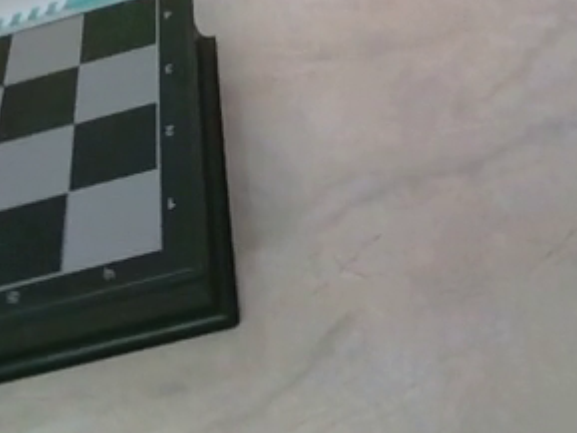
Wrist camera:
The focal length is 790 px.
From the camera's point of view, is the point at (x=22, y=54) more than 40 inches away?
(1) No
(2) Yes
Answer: (1) No
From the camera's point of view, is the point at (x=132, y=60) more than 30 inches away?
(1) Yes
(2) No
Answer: (2) No
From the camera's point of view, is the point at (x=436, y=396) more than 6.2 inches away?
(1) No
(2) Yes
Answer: (2) Yes
